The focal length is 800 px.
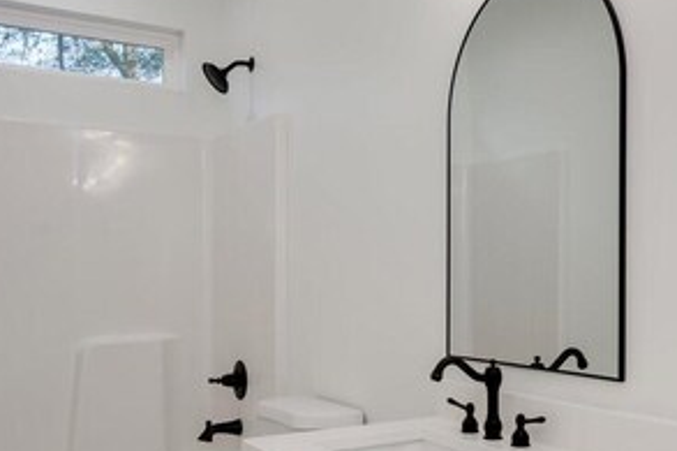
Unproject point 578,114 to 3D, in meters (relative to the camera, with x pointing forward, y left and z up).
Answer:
(1.72, -0.53, 0.25)

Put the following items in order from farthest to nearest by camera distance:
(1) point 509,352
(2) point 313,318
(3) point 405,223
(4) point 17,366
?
(4) point 17,366 → (2) point 313,318 → (3) point 405,223 → (1) point 509,352

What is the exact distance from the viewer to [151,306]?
11.9 ft

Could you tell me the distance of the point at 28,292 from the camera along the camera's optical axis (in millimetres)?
3448

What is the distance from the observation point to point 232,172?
11.7 feet

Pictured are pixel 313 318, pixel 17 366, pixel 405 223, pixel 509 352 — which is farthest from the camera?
pixel 17 366

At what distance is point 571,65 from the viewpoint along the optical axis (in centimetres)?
175

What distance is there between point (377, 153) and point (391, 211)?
8.0 inches

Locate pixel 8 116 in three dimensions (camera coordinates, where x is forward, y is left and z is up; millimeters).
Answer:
(3490, 1266, 417)

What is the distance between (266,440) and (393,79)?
1148mm

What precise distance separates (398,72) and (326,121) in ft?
1.51

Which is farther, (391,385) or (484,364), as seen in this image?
(391,385)

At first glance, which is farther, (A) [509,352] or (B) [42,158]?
(B) [42,158]

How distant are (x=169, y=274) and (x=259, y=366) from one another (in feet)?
2.47

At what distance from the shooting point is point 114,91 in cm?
369

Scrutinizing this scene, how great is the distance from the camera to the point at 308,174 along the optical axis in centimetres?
294

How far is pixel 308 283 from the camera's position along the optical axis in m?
2.89

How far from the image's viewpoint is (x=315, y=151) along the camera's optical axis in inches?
114

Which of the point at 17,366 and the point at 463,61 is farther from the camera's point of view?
the point at 17,366

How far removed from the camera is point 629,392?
1.53 meters

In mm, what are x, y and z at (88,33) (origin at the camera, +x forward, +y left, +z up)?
(3708, 1022, 802)

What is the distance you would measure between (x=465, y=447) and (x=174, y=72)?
2.60m

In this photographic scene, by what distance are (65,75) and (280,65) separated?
963 millimetres
